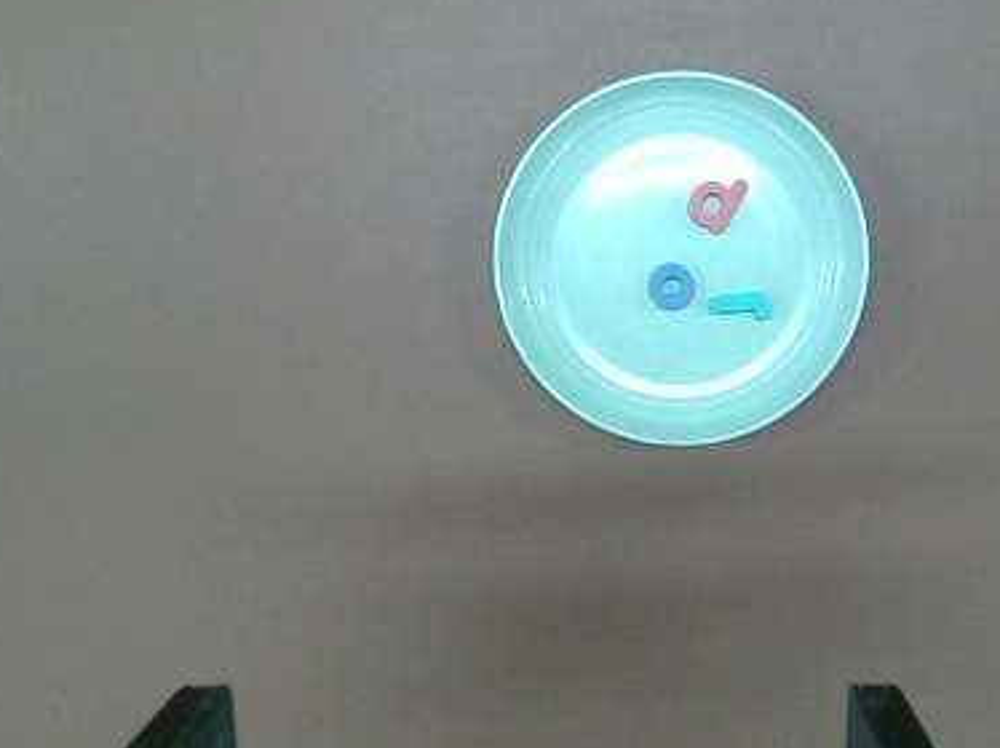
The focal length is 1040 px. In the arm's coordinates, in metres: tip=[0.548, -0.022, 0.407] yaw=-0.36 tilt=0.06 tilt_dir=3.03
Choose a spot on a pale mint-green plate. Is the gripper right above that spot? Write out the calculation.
Pale mint-green plate: pixel (664, 356)
Spot straight below the gripper: (632, 353)
Gap right in the picture ≈ 0.018 m
Gap up in the picture ≈ -0.002 m
Picture right, in the arm's axes = (cos(yaw), sin(yaw)) = (cos(-0.36), sin(-0.36)) = (0.936, -0.352)
Picture up, in the arm's axes = (-sin(yaw), cos(yaw)) = (0.352, 0.936)
Move = gap right × picture right + gap up × picture up = 0.018 × (0.936, -0.352) + (-0.002) × (0.352, 0.936) = (0.016, -0.008) m
New position = tip + move = (0.548, -0.022) + (0.016, -0.008) = (0.564, -0.030) m
Length of the move = √(0.016² + (-0.008)²) = 0.018 m
Lined up (within 0.02 m)? 0.018 < 0.02, so yes
